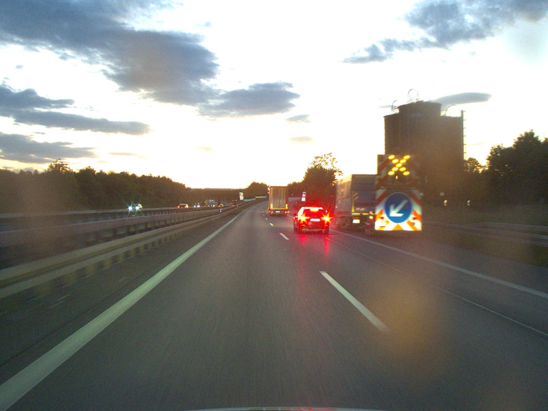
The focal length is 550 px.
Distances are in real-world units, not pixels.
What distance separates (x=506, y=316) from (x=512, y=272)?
233 inches

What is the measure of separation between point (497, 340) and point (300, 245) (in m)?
15.0

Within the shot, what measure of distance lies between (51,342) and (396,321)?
4304 mm

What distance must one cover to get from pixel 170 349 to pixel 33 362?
1.35 meters

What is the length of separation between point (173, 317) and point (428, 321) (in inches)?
136

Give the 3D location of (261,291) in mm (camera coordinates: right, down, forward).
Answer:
(-216, 1477, 9916)

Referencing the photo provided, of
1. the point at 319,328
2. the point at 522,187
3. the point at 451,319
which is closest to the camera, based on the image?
the point at 319,328

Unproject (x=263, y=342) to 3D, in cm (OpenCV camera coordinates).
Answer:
(-12, 148, 627)

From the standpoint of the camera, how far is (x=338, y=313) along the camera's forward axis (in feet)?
26.2

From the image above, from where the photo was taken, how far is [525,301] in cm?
917

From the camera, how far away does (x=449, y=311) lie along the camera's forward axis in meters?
8.16

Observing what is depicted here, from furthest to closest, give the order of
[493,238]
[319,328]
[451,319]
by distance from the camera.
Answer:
[493,238] → [451,319] → [319,328]

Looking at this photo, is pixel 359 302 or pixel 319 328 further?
pixel 359 302

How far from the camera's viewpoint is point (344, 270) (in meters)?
13.3

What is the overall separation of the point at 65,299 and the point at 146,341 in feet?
11.0

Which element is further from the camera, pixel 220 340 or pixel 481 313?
pixel 481 313

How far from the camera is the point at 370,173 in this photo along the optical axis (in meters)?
27.6

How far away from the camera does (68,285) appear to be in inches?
395

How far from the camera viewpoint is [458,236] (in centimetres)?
2479

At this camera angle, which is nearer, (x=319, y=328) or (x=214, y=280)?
(x=319, y=328)

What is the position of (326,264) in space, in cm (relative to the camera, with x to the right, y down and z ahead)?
(139, 148, 1469)

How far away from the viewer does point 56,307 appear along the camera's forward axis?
8232 millimetres

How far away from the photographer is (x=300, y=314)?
7.95 meters
